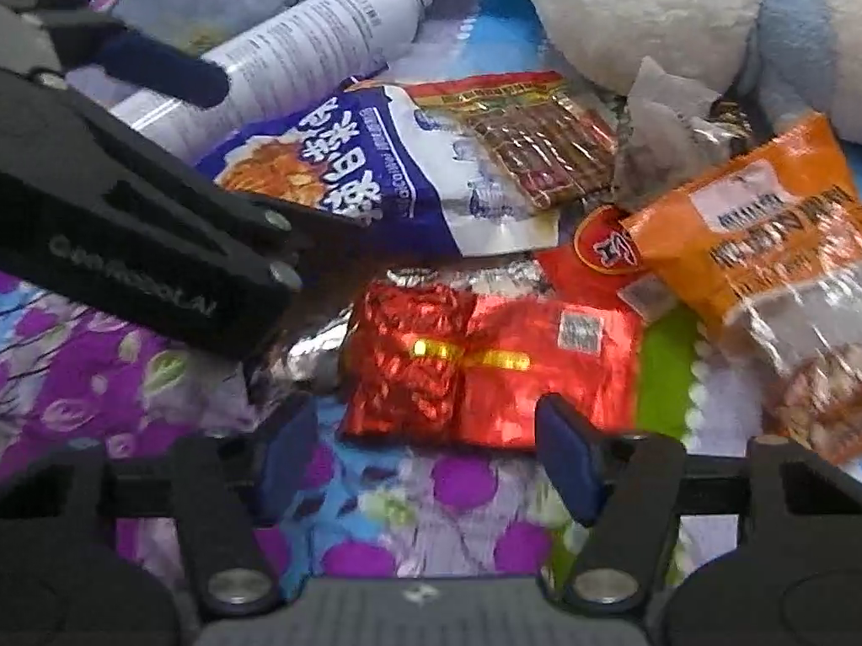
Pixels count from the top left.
Dragging a cursor across the photo from the right edge to the left edge, which would it pass first, the shiny red packet located at [444, 365] or the white-and-blue plush toy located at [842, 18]?
[A] the white-and-blue plush toy
[B] the shiny red packet
[A] the white-and-blue plush toy

If the column index for the white-and-blue plush toy were accidentally copied from the shiny red packet located at [444, 365], would it be too small or too large, with columns numbered left to right?
[A] too small
[B] too large
[A] too small

Rotating the picture 90 degrees counterclockwise, which would sit farther left, the white-and-blue plush toy or the shiny red packet located at [444, 365]?
[A] the white-and-blue plush toy
[B] the shiny red packet
[A] the white-and-blue plush toy

